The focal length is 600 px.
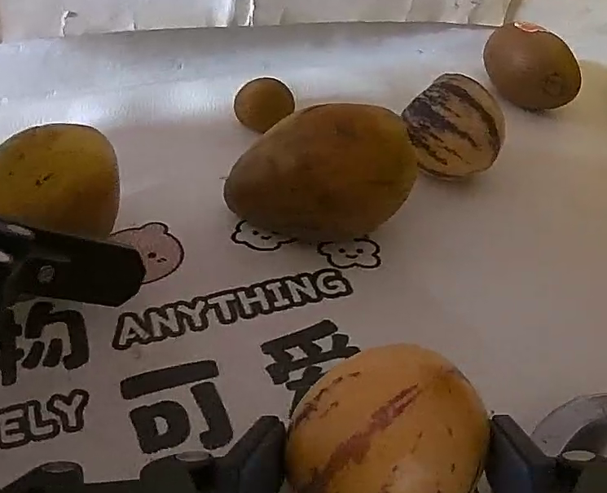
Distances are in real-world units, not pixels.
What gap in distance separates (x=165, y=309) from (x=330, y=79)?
184mm

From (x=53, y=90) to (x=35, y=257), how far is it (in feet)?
0.652

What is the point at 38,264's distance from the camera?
14.1 centimetres

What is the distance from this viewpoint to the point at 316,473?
12.2cm

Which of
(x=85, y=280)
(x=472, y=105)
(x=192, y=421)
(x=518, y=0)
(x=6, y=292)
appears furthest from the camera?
(x=518, y=0)

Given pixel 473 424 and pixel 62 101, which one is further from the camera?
pixel 62 101

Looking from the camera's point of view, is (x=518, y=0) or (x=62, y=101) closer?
(x=62, y=101)

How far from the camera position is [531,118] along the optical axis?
334 millimetres

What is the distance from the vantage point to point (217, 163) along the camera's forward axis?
10.83 inches

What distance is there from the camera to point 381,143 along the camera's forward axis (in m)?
0.212

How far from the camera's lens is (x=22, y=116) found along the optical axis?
0.951 ft

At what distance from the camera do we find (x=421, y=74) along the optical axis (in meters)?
0.355

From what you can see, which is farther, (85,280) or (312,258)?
(312,258)

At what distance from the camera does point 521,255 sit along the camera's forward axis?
246 mm

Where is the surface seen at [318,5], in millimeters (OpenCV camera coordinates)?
(5, -134, 320)

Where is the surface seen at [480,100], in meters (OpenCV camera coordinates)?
(0.076, -0.065, 0.255)

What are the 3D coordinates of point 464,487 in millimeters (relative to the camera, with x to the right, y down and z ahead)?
(33, 51, 119)

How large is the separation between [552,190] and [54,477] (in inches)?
10.40

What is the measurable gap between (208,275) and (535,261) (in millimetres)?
134

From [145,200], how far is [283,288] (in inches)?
2.99

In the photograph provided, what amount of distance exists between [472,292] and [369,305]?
0.042m

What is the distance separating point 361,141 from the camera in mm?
211

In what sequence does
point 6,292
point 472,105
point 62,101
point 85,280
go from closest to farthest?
point 6,292, point 85,280, point 472,105, point 62,101
